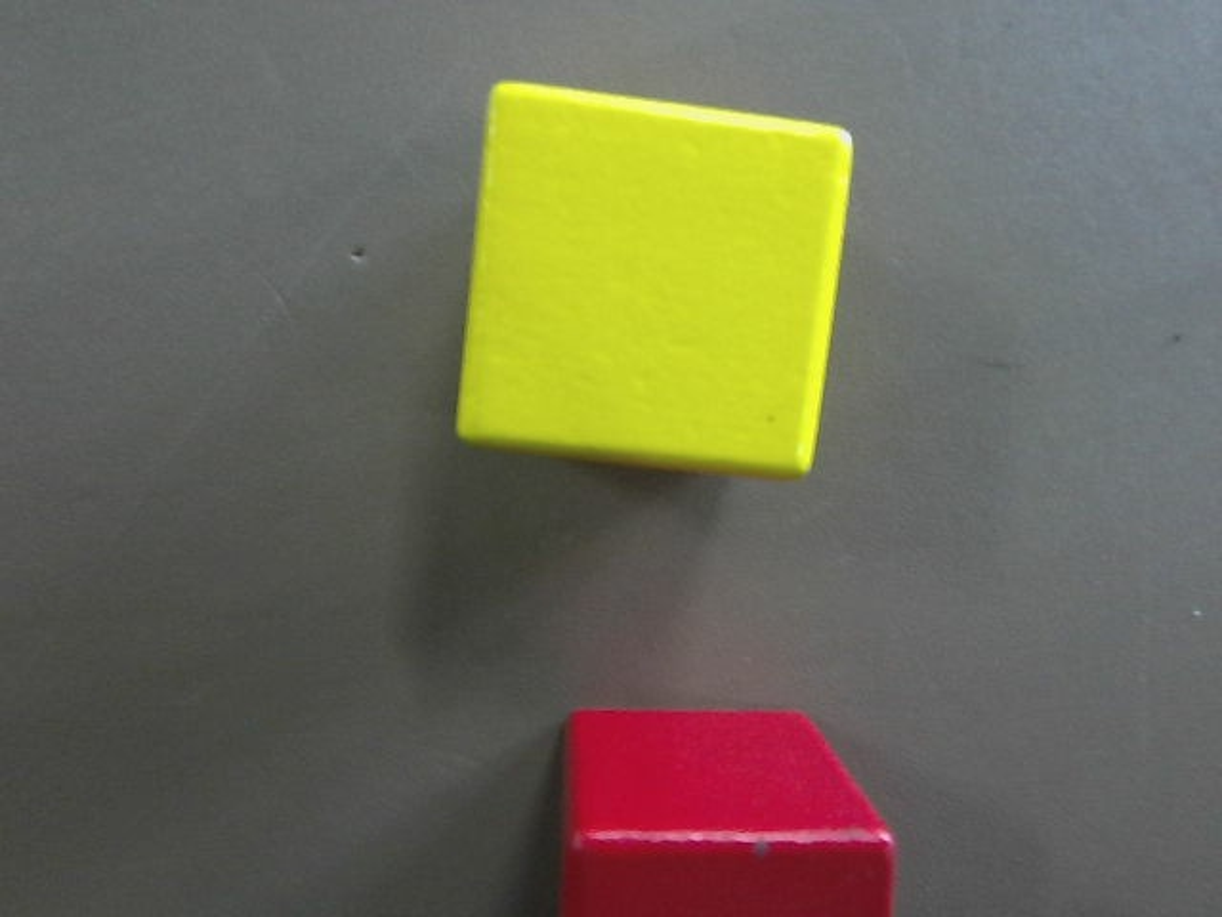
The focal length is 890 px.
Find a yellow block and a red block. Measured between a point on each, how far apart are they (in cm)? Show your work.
Yellow block: at (653, 279), depth ≈ 11.8 cm
Red block: at (722, 814), depth ≈ 13.3 cm
Difference across the image ≈ 7.8 cm
Depth difference = 13.3 - 11.8 = 1.5 cm
Total distance = √(difference across the image² + depth difference²) = √(7.8² + 1.5²) = 7.9 cm
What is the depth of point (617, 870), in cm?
12.6
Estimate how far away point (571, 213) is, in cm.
11.7
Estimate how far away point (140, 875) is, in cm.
17.2
